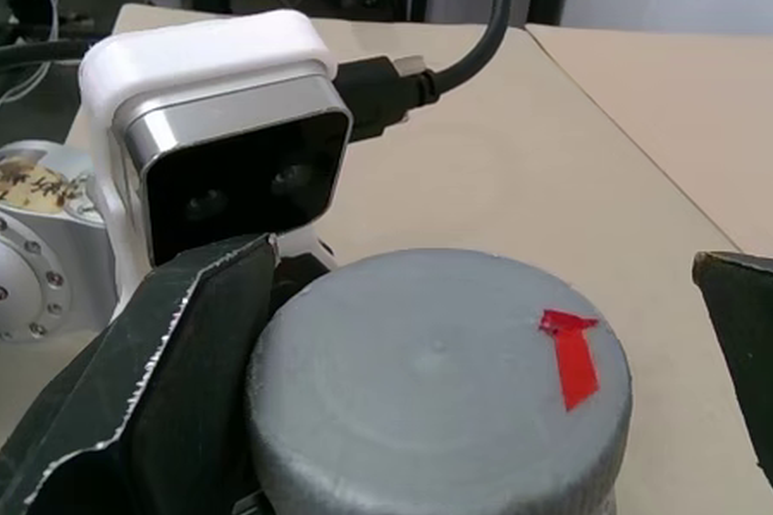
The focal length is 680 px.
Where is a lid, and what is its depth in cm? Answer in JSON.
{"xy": [431, 384], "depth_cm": 8.0}
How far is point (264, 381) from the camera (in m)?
0.080
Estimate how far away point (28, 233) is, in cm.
19.5
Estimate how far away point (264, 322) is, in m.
0.095
